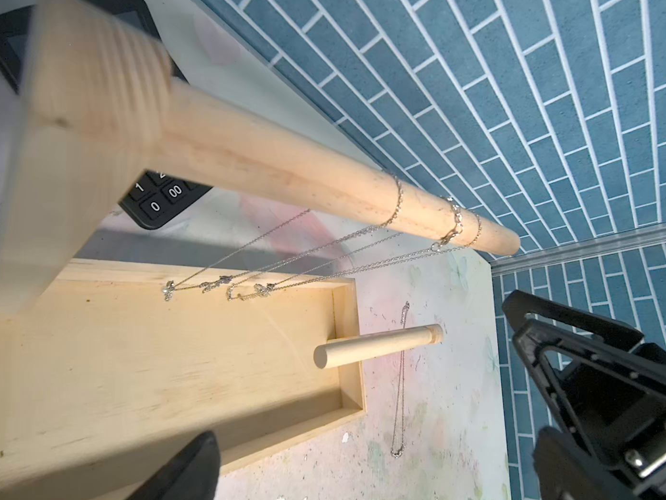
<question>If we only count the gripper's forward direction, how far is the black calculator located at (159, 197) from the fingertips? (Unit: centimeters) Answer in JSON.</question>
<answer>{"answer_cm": 20.1}</answer>
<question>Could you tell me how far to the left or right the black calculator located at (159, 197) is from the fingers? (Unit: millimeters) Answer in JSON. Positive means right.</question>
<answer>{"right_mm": -184}</answer>
